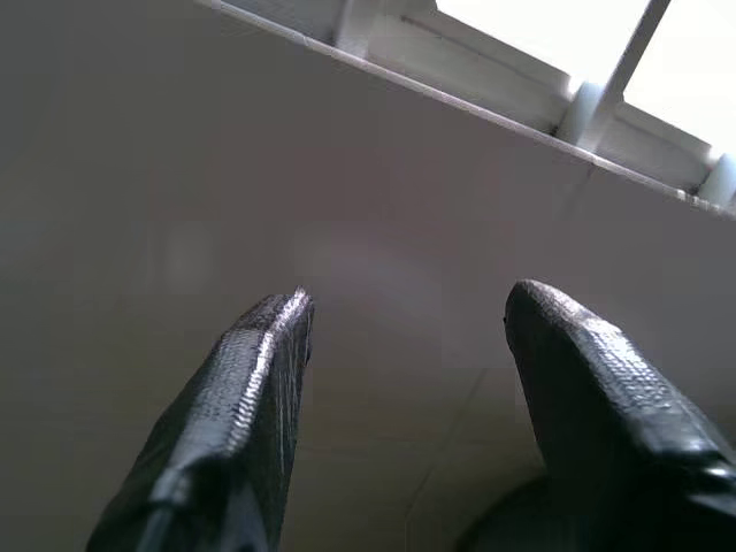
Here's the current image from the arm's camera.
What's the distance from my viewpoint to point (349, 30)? 27.8 centimeters
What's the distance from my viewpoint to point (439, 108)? 25.5 centimeters
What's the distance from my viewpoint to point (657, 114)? 40.7 centimeters
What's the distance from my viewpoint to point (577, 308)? 8.3 centimeters
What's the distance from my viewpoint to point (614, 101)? 34.5 centimeters
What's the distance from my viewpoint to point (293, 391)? 8.5 centimeters
